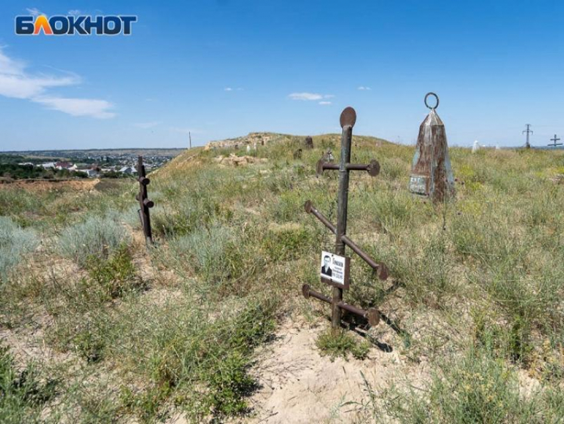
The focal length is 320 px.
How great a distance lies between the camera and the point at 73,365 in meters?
2.20

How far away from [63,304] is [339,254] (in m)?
2.55

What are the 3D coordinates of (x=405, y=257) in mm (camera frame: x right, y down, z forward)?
(1202, 442, 3076)

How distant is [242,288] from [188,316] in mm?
750

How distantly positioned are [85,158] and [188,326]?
6918cm

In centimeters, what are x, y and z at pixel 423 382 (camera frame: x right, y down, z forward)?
(84, 102, 189)

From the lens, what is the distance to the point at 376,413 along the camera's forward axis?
70.4 inches

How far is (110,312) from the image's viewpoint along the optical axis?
2744 millimetres

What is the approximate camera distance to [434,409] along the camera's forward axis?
1611 mm

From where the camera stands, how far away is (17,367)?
221cm

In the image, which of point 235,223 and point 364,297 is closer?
point 364,297

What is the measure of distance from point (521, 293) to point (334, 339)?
1446 millimetres

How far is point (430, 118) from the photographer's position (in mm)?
5355

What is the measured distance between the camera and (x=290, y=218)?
4.92 meters

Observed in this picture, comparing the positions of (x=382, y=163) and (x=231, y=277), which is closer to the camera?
(x=231, y=277)

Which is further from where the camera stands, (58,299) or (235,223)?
(235,223)

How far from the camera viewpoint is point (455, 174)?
8.45 meters

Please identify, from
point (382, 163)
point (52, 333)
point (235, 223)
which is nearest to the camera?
point (52, 333)

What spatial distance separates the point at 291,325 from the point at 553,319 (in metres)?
1.90

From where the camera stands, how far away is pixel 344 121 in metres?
2.22

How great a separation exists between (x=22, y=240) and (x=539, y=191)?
26.9 feet

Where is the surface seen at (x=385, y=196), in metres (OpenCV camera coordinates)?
(1.59, -0.24, 4.88)

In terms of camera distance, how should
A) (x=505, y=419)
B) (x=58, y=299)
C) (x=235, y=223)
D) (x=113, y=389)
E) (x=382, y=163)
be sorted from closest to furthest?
(x=505, y=419), (x=113, y=389), (x=58, y=299), (x=235, y=223), (x=382, y=163)
